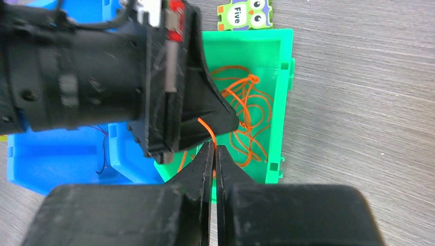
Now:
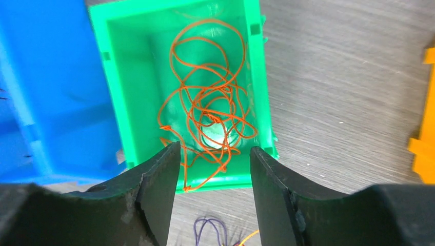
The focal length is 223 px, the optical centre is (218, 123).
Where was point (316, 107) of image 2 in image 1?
[352, 138]
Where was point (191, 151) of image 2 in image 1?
hidden
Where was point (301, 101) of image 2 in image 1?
[336, 132]
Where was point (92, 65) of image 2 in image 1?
hidden
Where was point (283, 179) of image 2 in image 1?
on the gripper
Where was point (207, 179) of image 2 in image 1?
hidden
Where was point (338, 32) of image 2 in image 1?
[364, 71]
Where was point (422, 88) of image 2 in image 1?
out of view
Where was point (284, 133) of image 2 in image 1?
[322, 164]
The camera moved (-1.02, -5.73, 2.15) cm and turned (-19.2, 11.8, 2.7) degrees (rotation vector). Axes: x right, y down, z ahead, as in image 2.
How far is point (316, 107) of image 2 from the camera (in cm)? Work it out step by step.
In image 1: (352, 138)
Lens distortion: small
Without the rotation = (352, 138) rotated by (19.2, -11.8, -2.7) degrees = (298, 59)
Disparity in y = 59 - 107 = -48 px
Pixels from centre = 59 - 123 = -64 px
Depth = (focal length * move down - pixels from centre * move ahead) / disparity = (223 * (-5.73) - (-64) * 2.15) / (-48) = (-1277.79 - (-137.6)) / (-48) = -1140.19 / (-48) = 23.8 cm
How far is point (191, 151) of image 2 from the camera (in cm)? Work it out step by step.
In image 1: hidden, so can't triangulate
Estimated depth: about 25.8 cm
